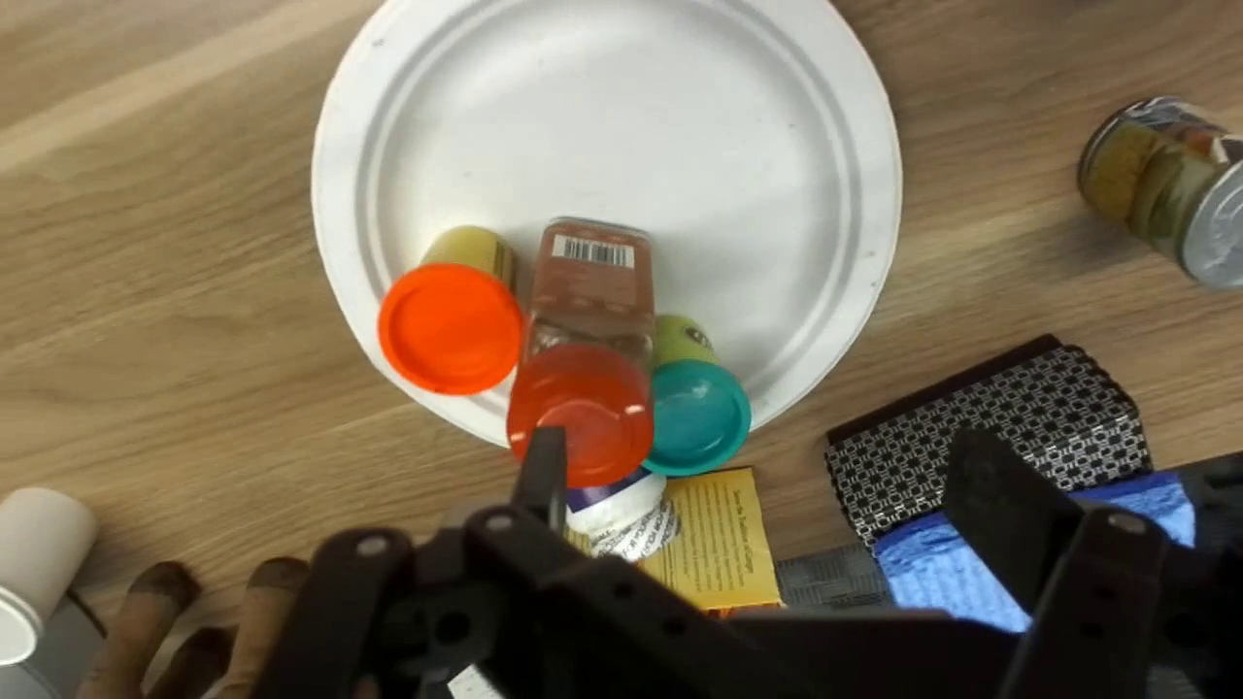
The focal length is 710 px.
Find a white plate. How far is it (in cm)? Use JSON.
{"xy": [749, 175], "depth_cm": 27.4}
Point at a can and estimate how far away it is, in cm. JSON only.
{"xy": [1165, 194], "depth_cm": 23.0}
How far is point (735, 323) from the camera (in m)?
0.311
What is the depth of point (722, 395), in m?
0.266
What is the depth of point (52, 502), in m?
0.363
